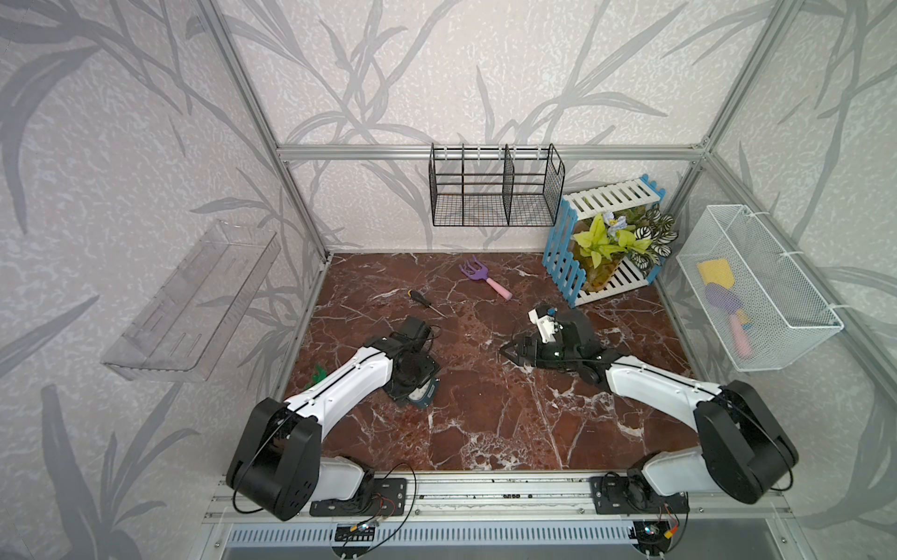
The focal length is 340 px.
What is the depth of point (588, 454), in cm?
81.3
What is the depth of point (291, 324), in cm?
107.9
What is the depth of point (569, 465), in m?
0.794
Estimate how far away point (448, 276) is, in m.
1.160
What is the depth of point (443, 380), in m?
0.930
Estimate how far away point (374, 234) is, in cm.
121.9
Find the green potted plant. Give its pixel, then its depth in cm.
(640, 236), 89.9 cm
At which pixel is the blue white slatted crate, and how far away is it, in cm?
(562, 257), 105.3 cm
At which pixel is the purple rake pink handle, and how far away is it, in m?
(478, 271), 1.181 m
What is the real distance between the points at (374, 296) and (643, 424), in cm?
84.4
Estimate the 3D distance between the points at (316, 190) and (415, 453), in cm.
81.6
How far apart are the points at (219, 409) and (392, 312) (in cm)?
47.8
